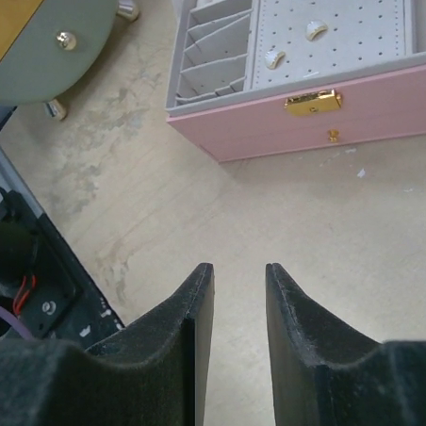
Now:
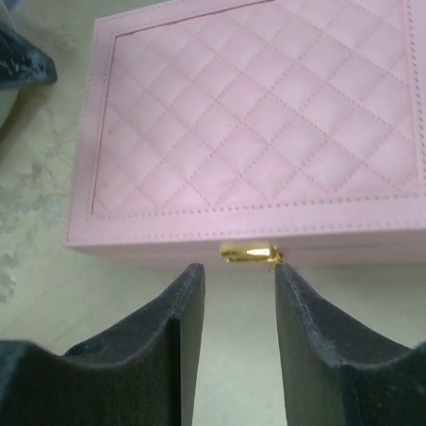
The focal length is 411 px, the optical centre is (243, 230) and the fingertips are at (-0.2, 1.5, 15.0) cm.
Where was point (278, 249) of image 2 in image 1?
[342, 94]
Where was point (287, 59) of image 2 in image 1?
out of view
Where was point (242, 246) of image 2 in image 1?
[309, 93]
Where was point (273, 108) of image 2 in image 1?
out of view
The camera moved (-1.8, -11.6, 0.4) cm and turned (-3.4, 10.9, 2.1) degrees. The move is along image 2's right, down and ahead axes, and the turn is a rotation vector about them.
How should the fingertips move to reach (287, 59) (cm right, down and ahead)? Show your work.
Same point in image 1: out of view, so can't triangulate
Depth ≈ 24.1 cm
Right of the camera = (x − centre x) × depth / focal length = (287 − 243) × 24.1 / 411 = 2.6 cm
Down from the camera = (y − centre y) × depth / focal length = (59 − 230) × 24.1 / 411 = -10.0 cm
From the fingertips = (right, down, depth) − fingertips = (2.6, -10.0, 24.1) − (-0.2, 1.5, 15.0) = (2.8, -11.5, 9.1) cm
Would the fingertips close on that exact spot? no
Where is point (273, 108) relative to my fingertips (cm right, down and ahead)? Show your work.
Same point in image 1: out of view, so can't triangulate
Depth ≈ 23.7 cm
Right of the camera = (x − centre x) × depth / focal length = (273 − 243) × 23.7 / 411 = 1.7 cm
Down from the camera = (y − centre y) × depth / focal length = (108 − 230) × 23.7 / 411 = -7.0 cm
From the fingertips = (right, down, depth) − fingertips = (1.7, -7.0, 23.7) − (-0.2, 1.5, 15.0) = (1.9, -8.5, 8.7) cm
Would the fingertips close on that exact spot? no
